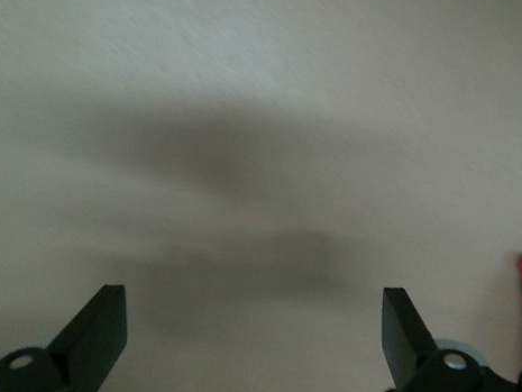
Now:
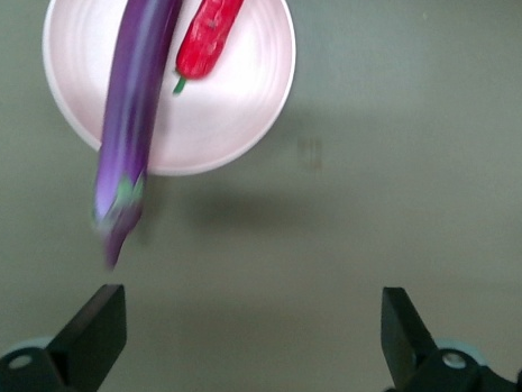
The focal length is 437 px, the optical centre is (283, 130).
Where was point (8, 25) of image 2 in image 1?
out of view
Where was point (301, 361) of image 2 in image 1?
out of view
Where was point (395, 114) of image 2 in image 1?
[12, 76]
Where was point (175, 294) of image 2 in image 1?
out of view
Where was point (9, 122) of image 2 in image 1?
out of view
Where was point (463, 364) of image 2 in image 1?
on the gripper
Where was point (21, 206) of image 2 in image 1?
out of view
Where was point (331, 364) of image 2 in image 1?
out of view
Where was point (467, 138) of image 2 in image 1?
[153, 148]
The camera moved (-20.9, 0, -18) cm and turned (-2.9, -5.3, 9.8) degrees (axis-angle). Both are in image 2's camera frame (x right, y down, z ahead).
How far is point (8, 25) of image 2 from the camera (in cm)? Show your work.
Match in image 1: out of view, so can't triangulate
Depth: about 35.6 cm
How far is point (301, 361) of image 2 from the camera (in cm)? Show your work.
Match in image 1: out of view, so can't triangulate
Depth: about 41.0 cm
